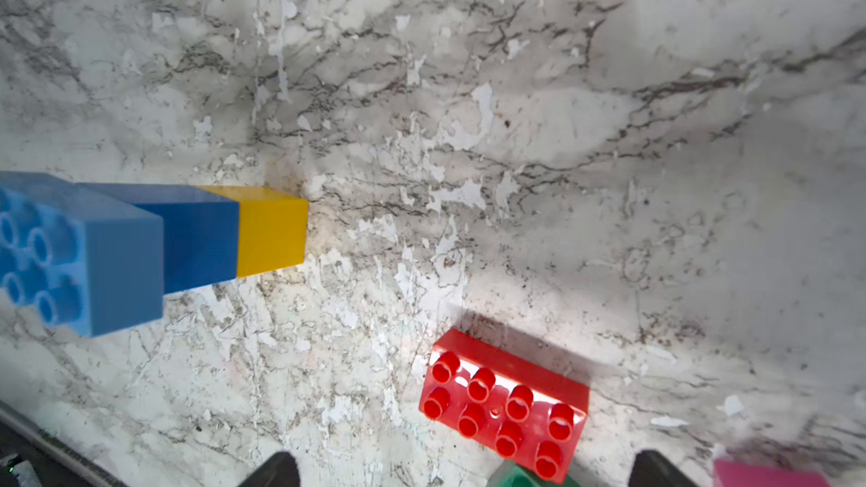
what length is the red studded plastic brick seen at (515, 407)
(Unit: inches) Around 2.4 in.
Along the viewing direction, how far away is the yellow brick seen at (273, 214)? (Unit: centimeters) Around 16.8 cm.
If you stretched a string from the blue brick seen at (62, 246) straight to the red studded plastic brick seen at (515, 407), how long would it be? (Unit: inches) Around 5.7 in.
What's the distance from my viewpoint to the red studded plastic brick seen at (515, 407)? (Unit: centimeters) Around 14.1 cm.
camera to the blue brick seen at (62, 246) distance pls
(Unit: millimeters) Around 95 mm.
